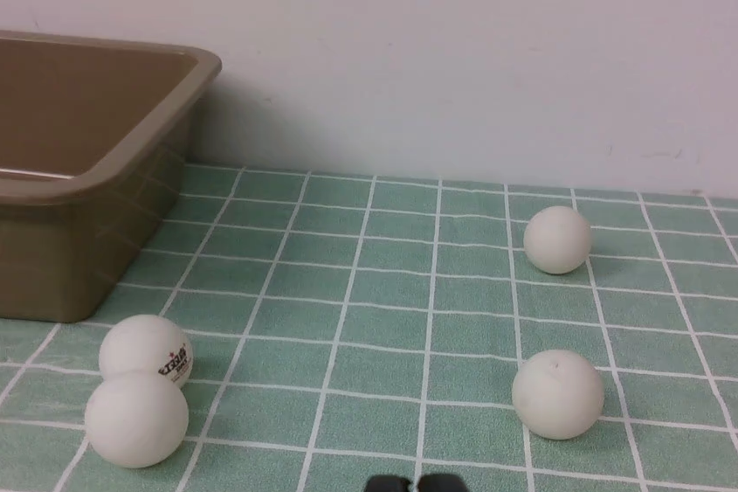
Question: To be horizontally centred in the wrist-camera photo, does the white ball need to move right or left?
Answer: left

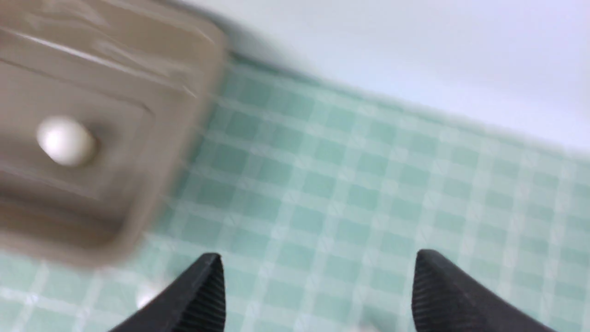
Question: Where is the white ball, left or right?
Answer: left

